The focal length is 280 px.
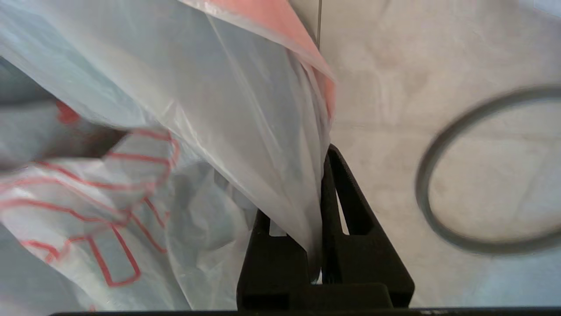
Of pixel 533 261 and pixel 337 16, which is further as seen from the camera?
pixel 533 261

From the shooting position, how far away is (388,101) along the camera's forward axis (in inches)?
14.45

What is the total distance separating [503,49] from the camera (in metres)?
0.317

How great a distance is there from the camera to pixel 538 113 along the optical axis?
342 mm

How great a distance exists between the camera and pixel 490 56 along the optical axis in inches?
12.73

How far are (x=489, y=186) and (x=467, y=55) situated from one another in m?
0.195

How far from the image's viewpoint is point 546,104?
1.104 feet

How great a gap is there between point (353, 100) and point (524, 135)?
0.735 ft

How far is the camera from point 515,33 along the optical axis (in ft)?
1.010

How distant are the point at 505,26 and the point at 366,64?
0.151 meters

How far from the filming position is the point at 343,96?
36.8 cm

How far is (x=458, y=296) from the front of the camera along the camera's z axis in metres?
0.514

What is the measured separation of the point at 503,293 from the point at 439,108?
0.384m

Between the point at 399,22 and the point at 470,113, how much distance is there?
149mm

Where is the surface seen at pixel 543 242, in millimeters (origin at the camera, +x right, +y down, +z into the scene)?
(397, 128, 422)

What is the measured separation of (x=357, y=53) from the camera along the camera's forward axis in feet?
1.124

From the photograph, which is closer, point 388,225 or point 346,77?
point 346,77

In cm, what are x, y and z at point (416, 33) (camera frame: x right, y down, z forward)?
(15.5, -14.4, 32.4)

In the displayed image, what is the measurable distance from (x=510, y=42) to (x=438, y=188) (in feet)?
0.665

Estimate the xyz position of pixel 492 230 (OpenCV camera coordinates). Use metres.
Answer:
(0.329, 0.113, 0.434)
